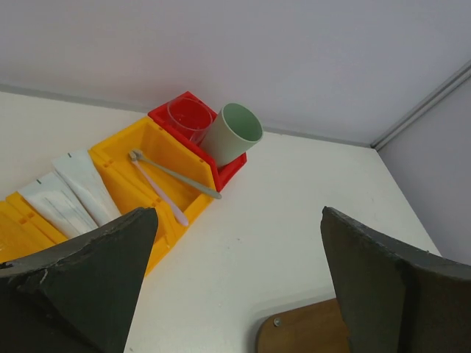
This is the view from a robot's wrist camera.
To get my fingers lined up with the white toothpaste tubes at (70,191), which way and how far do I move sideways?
21.3 centimetres left
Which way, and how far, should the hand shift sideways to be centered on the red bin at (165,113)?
12.7 centimetres left
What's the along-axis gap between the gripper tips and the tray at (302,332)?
around 2.1 centimetres
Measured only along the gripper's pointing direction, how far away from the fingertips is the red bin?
around 33.0 centimetres
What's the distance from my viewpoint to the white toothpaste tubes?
around 36.6 centimetres
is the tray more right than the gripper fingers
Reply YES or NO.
YES
